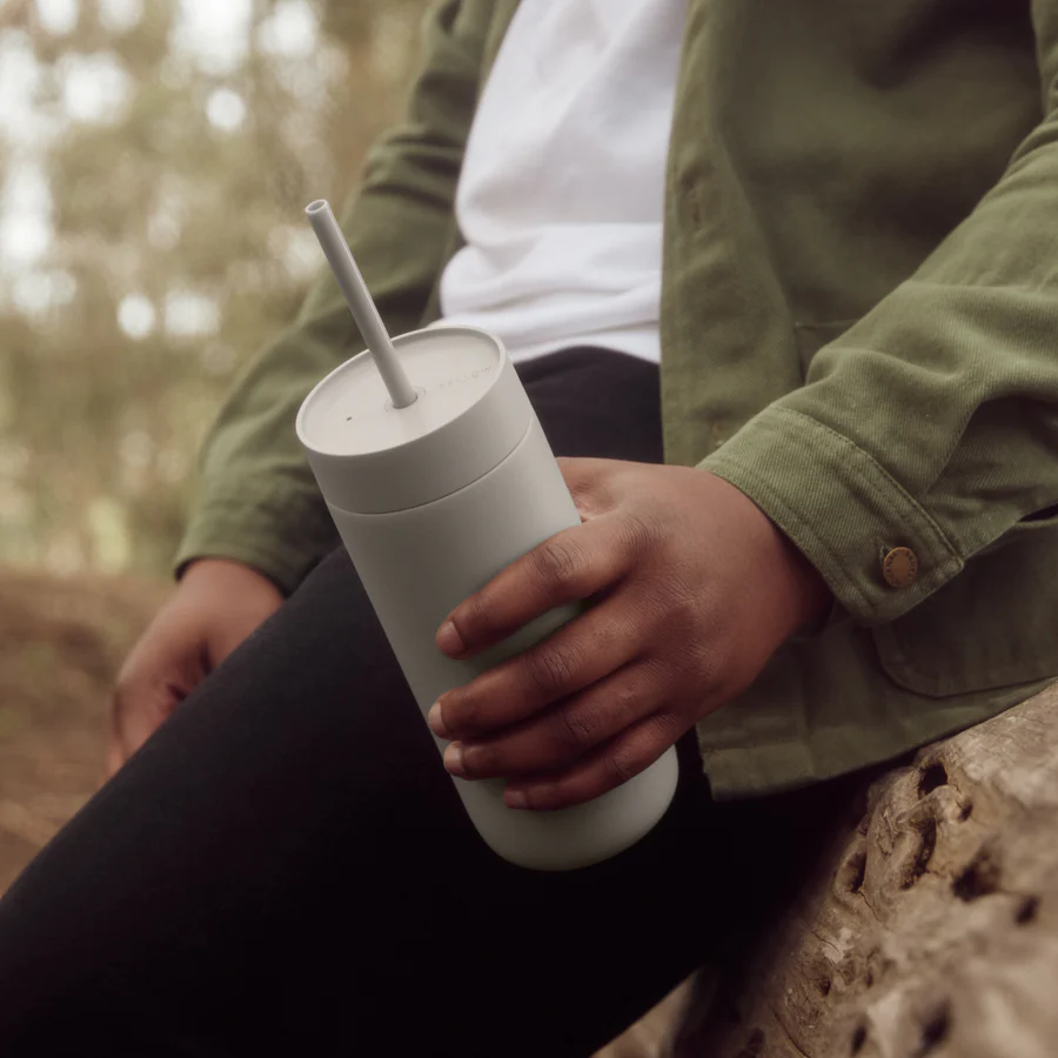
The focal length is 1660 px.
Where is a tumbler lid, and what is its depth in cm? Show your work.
Pixel: (421, 430)
Edges: (313, 466), (517, 376)
Size in pixels = √((517 − 313)² + (466 − 376)²) = 223 px
Real size ≈ 7.6 cm
Distance = focal length × real size / size in pixels = 1660 × 7.6 / 223 = 56.6 cm
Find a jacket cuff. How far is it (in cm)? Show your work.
Pixel: (837, 510)
Edges: (743, 428), (931, 593)
Size in pixels = √((931 − 743)² + (593 − 428)²) = 250 px
Real size ≈ 9.6 cm
Distance = focal length × real size / size in pixels = 1660 × 9.6 / 250 = 63.7 cm
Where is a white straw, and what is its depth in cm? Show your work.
Pixel: (361, 302)
Edges: (316, 201), (406, 406)
Size in pixels = √((406 − 316)² + (406 − 201)²) = 224 px
Real size ≈ 7.7 cm
Distance = focal length × real size / size in pixels = 1660 × 7.7 / 224 = 57.1 cm
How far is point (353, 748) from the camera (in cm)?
71.2
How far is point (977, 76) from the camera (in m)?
0.767
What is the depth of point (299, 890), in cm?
69.2
